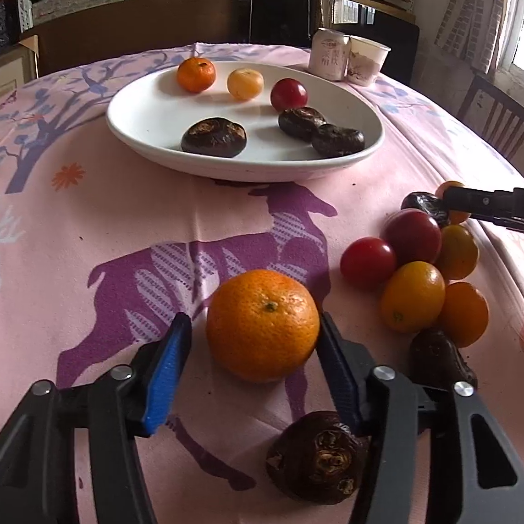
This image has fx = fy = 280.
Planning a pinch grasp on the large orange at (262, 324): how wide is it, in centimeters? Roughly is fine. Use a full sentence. The physical width of the large orange at (262, 324) comes out to 4cm.
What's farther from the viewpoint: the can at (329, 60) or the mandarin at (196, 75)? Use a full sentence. Between the can at (329, 60) and the mandarin at (196, 75), the one lying at greater depth is the can.
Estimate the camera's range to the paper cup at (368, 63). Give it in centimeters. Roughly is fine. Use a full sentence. From the viewpoint of this photo, the paper cup at (368, 63) is 37cm away.
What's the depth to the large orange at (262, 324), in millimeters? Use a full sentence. The large orange at (262, 324) lies at roughly 97mm from the camera.
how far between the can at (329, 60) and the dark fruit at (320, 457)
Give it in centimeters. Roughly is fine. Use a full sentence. The Euclidean distance from the can at (329, 60) to the dark fruit at (320, 457) measures 50cm.
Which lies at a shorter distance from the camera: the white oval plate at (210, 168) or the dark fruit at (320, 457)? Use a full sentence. Comparing the white oval plate at (210, 168) and the dark fruit at (320, 457), the smaller distance from the camera belongs to the dark fruit.
